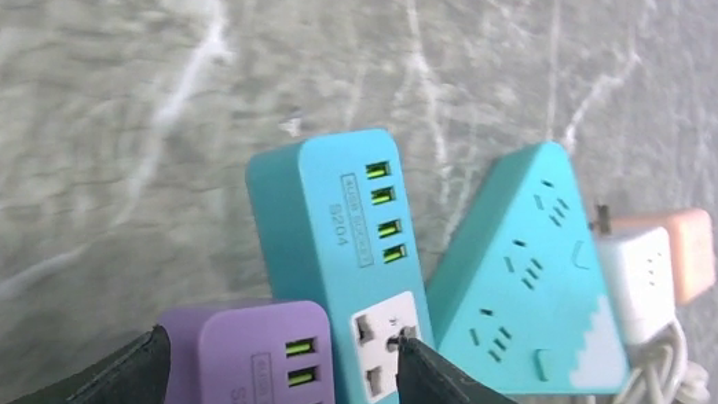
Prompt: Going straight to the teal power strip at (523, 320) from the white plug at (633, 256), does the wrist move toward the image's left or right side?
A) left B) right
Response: A) left

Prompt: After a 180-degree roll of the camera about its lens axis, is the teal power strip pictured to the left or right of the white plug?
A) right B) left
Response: A) right

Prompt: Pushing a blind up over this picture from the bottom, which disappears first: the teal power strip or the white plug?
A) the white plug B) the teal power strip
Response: B) the teal power strip

